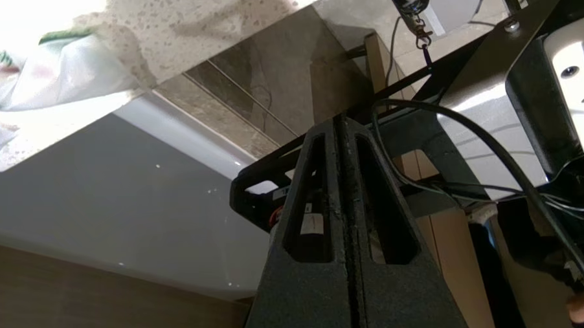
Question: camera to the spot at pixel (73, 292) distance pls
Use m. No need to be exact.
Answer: ~1.29 metres

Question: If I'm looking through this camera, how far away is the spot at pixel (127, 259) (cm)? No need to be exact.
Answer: ~132 centimetres

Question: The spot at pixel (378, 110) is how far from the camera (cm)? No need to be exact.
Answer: ~33 centimetres

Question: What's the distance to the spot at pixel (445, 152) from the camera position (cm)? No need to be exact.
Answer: ~34 centimetres

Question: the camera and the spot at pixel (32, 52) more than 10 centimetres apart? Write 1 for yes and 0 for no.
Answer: 1

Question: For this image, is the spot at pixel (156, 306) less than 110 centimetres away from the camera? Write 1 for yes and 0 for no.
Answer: 0

